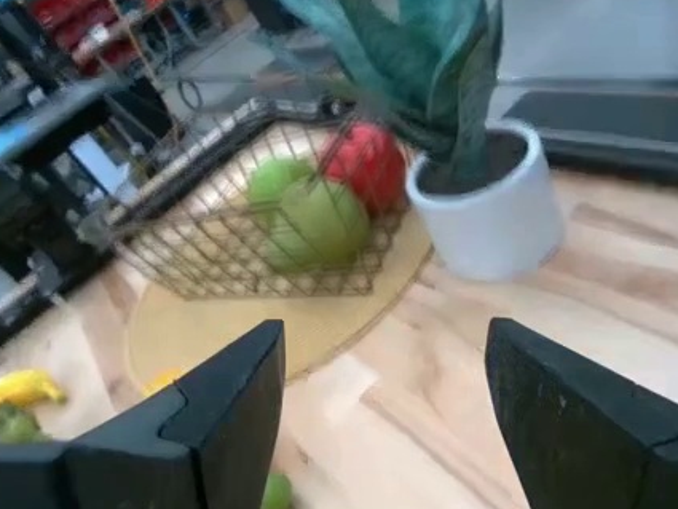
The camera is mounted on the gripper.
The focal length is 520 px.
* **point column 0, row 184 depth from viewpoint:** 63.9 centimetres
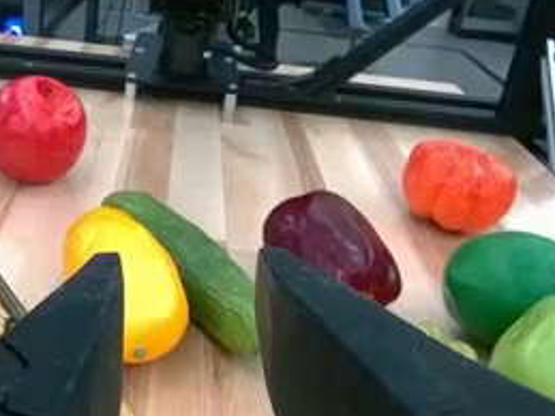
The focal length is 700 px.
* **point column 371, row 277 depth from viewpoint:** 39.7 centimetres
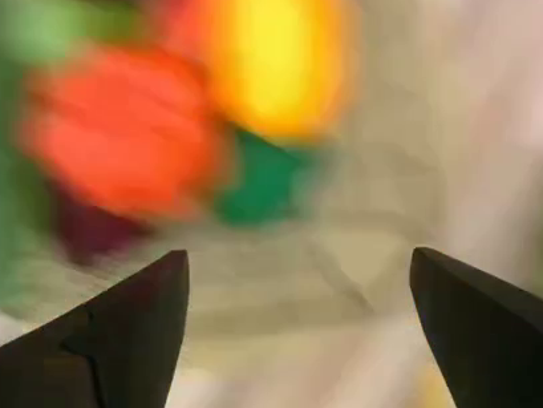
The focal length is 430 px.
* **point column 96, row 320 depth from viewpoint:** 6.8 centimetres
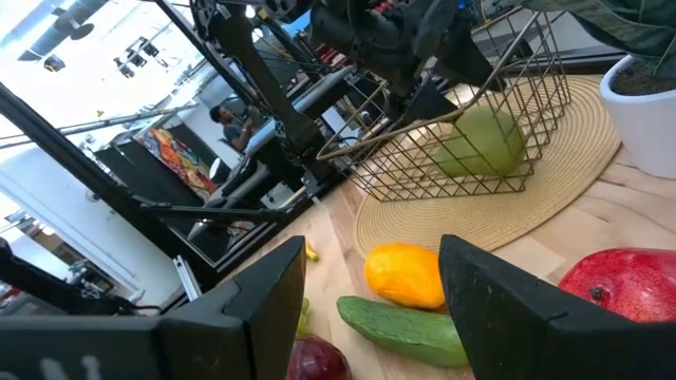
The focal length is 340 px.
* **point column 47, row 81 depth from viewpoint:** 362.4 centimetres
